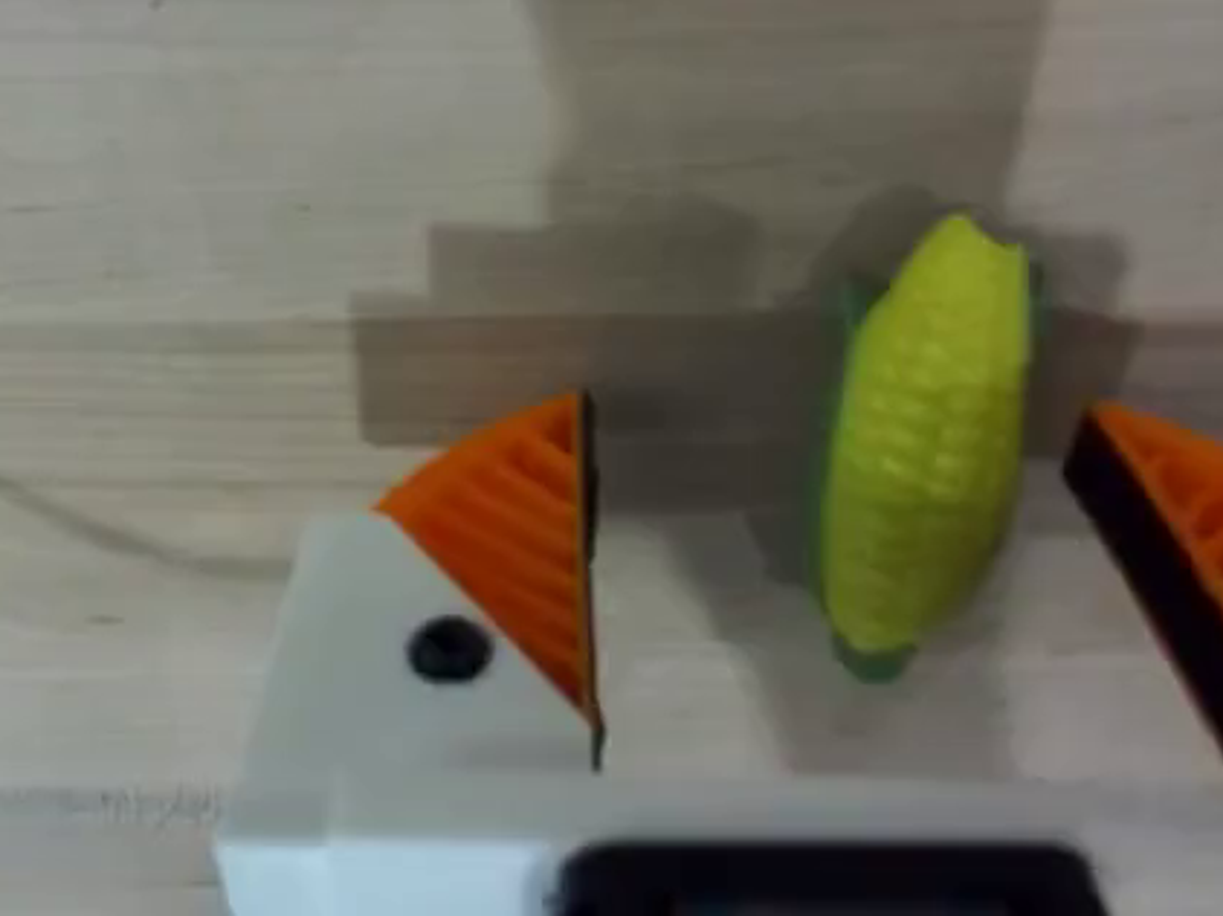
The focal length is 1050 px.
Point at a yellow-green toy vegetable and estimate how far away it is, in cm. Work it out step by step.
Pixel: (920, 471)
Edge pixels: (833, 428), (1017, 467)
Apparent size = sqrt((1017 - 833)^2 + (467 - 428)^2) = 188 px
True size ≈ 3.2 cm
Distance = focal length * true size / apparent size = 1050 * 3.2 / 188 = 17.9 cm
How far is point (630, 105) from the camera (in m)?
0.18
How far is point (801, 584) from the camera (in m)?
0.23
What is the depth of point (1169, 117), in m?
0.18
